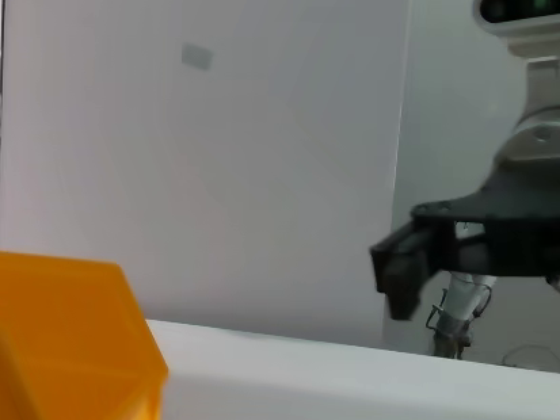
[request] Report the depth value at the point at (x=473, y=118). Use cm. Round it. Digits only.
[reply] 227
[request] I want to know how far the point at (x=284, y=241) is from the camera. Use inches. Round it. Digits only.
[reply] 32
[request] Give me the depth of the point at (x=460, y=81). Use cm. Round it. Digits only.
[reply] 226
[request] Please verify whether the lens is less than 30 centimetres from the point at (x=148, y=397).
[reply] Nope
